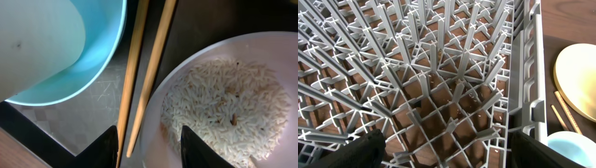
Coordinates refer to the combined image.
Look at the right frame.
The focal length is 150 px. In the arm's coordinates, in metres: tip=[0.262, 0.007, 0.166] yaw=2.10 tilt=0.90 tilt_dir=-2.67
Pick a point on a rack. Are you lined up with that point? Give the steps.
Rack: pixel (475, 95)
Where the gripper would land, going straight down: (438, 148)
Gap right in the picture ≈ 0.065 m
Gap up in the picture ≈ 0.091 m
Picture right, in the arm's axes = (cos(yaw), sin(yaw)) = (cos(2.10), sin(2.10)) = (-0.505, 0.863)
Picture up, in the arm's axes = (-sin(yaw), cos(yaw)) = (-0.863, -0.505)
Move = gap right × picture right + gap up × picture up = 0.065 × (-0.505, 0.863) + 0.091 × (-0.863, -0.505) = (-0.111, 0.010) m
New position = tip + move = (0.262, 0.007) + (-0.111, 0.010) = (0.151, 0.017) m
Distance to move = √((-0.111)² + 0.010²) = 0.111 m
Lined up (within 0.02 m)? 0.111 ≥ 0.02, so no
